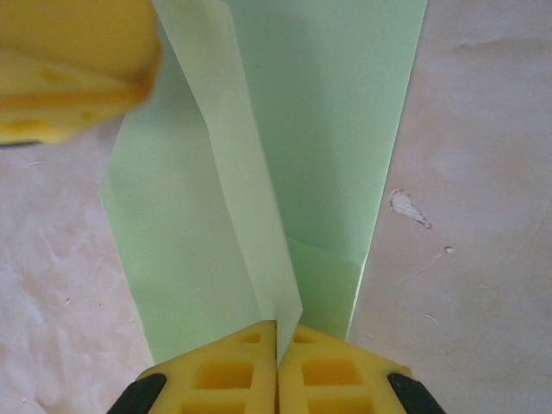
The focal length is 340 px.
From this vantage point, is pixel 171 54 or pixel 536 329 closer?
pixel 536 329

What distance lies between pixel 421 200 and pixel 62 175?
13.5cm

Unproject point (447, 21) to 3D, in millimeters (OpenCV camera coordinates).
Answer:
(47, -52, 92)

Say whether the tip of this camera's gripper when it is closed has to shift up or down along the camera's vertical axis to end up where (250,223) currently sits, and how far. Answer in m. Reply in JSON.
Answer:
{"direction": "up", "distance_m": 0.031}

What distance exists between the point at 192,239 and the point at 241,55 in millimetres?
63

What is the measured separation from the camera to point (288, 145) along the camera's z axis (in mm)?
103

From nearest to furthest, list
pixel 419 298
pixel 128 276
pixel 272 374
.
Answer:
pixel 272 374
pixel 419 298
pixel 128 276

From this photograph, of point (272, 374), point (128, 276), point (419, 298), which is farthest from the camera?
point (128, 276)

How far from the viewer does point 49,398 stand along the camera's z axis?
0.124 metres

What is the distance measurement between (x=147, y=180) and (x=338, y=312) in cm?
7.9

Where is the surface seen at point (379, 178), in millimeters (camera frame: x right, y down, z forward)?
(28, -9, 93)

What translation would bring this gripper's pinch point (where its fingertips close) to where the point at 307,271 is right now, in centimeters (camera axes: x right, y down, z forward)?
(0.8, -1.8, 0.2)

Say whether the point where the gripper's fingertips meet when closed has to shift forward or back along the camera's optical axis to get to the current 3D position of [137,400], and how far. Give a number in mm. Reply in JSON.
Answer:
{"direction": "back", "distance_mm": 37}

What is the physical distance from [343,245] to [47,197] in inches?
4.86

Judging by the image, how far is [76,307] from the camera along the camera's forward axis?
0.412 ft

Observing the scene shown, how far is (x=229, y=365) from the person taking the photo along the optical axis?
7.0cm

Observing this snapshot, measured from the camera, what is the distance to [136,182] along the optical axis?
12.2 cm

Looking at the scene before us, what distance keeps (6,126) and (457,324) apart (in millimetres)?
111

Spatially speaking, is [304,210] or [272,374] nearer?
[272,374]

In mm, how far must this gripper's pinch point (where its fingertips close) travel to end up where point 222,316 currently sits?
20

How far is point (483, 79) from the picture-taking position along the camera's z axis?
8.6 centimetres

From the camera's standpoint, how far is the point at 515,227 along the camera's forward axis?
8.0 centimetres

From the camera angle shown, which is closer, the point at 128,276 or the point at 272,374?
the point at 272,374

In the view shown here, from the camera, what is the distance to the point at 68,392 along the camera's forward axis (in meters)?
0.121

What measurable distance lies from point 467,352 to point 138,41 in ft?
0.320

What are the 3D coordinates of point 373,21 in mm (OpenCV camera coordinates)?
(29, -56, 99)

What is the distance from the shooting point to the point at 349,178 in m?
0.096
